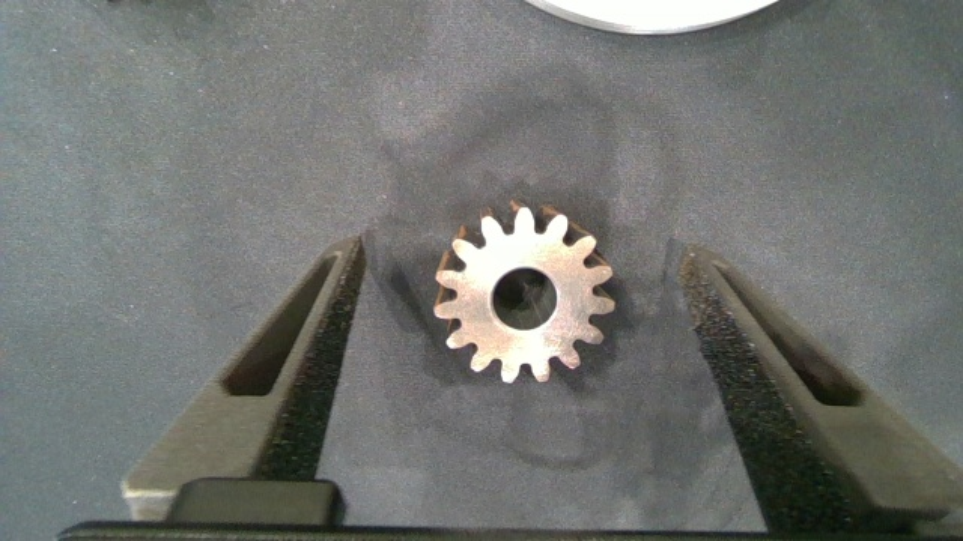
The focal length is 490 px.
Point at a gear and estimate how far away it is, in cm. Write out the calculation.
Pixel: (516, 314)
Endpoints: (472, 367), (573, 224)
Apparent span = sqrt((573 - 472)**2 + (367 - 224)**2) = 175 px
True span ~ 4.3 cm
Distance = focal length * true span / apparent span = 490 * 4.3 / 175 = 12.0 cm
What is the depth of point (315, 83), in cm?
12.4
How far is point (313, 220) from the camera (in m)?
0.132
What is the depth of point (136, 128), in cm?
12.5
